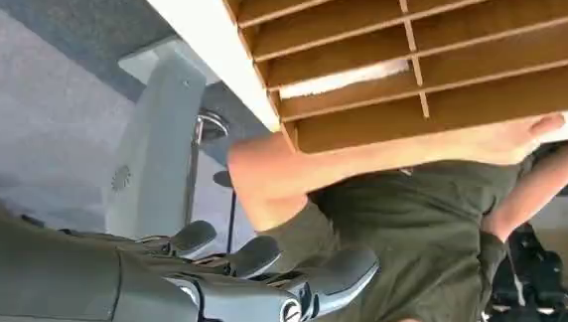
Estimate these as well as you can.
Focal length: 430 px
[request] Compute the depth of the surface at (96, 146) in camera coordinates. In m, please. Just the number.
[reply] 2.24
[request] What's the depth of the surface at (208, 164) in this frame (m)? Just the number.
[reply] 2.51
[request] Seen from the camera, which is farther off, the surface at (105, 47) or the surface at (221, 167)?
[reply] surface at (221, 167)
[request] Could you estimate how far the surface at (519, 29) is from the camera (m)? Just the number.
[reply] 0.26
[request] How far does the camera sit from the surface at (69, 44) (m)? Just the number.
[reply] 1.51
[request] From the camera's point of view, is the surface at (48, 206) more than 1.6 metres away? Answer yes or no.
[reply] Yes
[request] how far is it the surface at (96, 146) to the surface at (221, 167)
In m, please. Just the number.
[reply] 0.72
